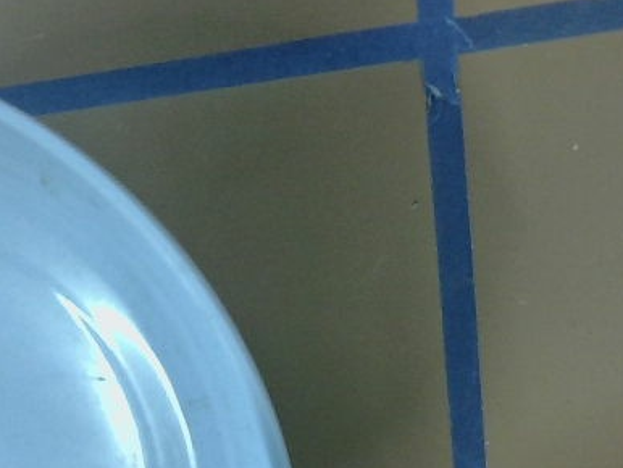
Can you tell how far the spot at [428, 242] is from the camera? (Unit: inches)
8.9 in
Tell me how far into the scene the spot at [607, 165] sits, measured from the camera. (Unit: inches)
8.7 in
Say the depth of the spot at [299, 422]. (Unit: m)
0.237 m
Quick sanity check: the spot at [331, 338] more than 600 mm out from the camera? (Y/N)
N
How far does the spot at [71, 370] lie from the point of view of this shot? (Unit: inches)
6.9 in
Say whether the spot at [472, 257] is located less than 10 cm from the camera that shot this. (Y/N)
N
